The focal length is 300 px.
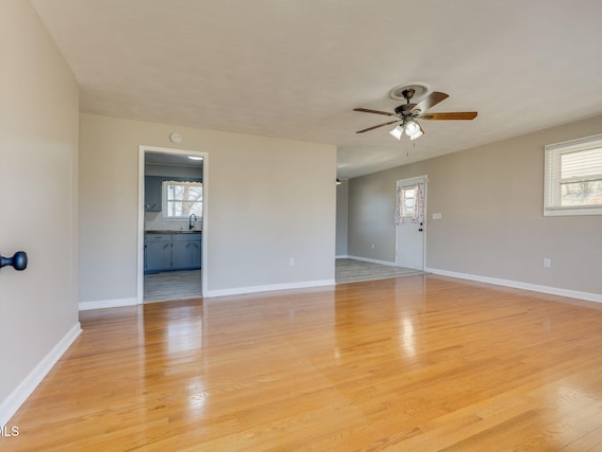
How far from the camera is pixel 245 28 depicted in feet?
7.00

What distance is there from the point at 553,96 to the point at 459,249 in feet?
10.0

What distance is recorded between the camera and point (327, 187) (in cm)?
513

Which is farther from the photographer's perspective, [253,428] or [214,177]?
[214,177]

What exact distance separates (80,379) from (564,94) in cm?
501

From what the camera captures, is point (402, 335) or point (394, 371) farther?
point (402, 335)

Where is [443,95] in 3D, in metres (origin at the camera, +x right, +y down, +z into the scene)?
(1.21, -1.10, 2.56)

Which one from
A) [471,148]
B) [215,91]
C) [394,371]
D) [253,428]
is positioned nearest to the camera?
[253,428]

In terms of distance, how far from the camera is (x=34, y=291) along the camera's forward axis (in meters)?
1.92

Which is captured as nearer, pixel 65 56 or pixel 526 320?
pixel 65 56

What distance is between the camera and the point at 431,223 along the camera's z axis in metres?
6.30

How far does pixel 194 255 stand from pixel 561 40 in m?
6.26

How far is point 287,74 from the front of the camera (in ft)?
9.07

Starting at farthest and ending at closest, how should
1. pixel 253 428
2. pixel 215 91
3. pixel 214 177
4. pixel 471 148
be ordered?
pixel 471 148 > pixel 214 177 > pixel 215 91 > pixel 253 428

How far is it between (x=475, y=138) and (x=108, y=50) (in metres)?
4.96

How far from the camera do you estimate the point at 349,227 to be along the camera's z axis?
357 inches

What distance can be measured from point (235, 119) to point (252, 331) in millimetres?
2596

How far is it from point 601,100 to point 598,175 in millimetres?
1082

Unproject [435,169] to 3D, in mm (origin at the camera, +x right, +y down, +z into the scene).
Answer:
(2742, -1143, 6171)

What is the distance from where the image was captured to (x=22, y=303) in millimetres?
1766

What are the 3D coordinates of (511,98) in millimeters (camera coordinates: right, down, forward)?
(2303, -1388, 3307)

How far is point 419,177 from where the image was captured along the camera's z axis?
654cm

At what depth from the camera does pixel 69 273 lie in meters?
2.58
